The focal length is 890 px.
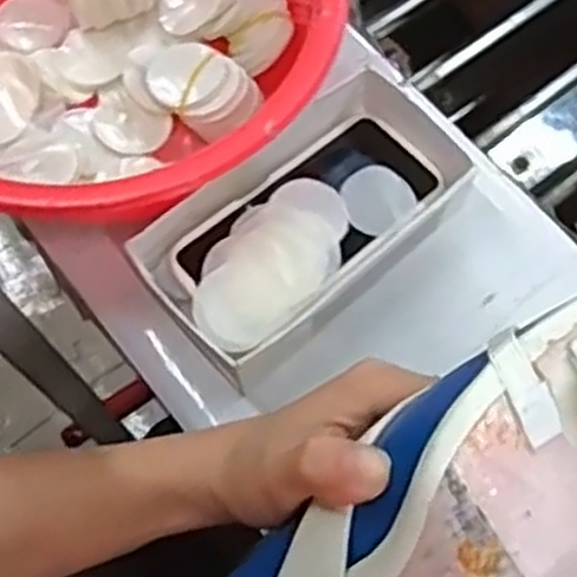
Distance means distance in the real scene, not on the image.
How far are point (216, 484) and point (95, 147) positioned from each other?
288 millimetres

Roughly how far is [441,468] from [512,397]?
29mm

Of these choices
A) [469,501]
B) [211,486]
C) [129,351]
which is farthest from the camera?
[129,351]

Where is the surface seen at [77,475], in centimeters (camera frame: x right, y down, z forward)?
(-8.4, 7.4, 38.7)

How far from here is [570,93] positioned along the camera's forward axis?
0.64m

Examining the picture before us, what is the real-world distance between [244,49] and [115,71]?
0.09 metres

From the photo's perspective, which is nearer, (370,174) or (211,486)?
(211,486)

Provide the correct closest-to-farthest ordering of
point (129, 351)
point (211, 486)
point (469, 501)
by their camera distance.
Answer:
point (469, 501)
point (211, 486)
point (129, 351)

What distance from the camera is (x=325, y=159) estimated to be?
1.860 feet

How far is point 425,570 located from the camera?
276 millimetres

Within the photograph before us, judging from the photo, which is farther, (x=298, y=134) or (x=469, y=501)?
(x=298, y=134)

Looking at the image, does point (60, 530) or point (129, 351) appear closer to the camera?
point (60, 530)

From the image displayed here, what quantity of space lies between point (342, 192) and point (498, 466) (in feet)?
1.00

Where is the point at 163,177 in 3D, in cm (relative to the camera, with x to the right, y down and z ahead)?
(-6.4, -5.8, 46.8)

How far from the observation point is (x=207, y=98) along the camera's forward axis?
55.1 cm

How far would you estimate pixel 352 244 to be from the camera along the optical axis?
1.766 ft

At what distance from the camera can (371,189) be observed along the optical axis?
55.5 centimetres

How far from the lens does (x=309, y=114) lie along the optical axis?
562mm

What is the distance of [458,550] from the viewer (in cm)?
27.1

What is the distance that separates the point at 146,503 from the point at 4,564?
63mm

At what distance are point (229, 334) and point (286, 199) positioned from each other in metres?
0.09

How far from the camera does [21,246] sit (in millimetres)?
1473

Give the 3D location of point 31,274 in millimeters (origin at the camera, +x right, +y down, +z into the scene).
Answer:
(-398, -26, 1461)
